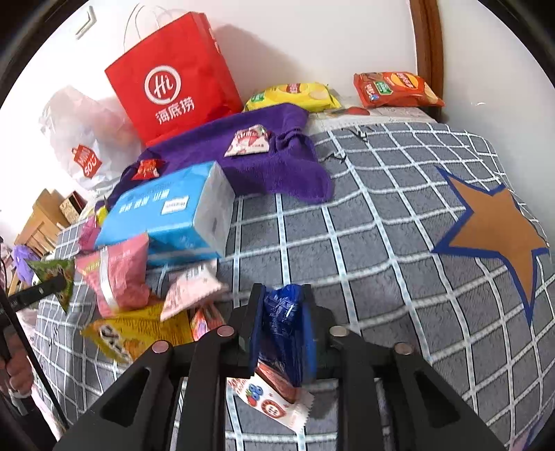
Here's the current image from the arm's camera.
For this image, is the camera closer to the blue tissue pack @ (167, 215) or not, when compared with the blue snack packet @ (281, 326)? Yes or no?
no
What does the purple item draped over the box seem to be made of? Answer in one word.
Fabric
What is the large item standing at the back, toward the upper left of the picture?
It is a red shopping bag with white print on it.
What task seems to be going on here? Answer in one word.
Sorting
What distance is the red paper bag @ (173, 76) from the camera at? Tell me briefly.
11.0 inches, roughly.
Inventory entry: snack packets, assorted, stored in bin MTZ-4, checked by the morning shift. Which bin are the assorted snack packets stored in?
Bin MTZ-4
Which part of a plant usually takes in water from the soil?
The roots
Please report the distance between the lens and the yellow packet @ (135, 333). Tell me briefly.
Its depth is about 4.3 inches.
